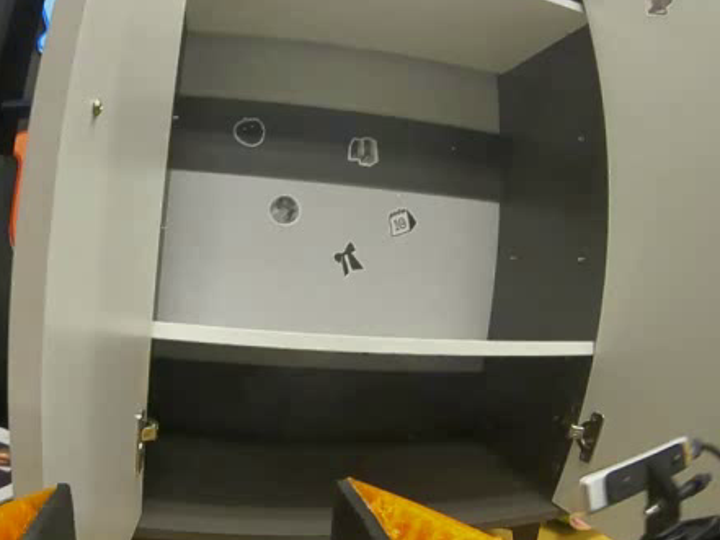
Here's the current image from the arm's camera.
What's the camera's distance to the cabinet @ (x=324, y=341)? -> 409 millimetres.
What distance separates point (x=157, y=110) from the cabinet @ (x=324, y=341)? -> 234 millimetres.
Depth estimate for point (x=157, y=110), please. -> 319 millimetres.
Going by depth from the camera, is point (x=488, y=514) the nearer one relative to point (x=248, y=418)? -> Yes.
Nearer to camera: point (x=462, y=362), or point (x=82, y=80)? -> Point (x=82, y=80).
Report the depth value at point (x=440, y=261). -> 716 millimetres.
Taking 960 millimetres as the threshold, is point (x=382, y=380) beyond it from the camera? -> No.
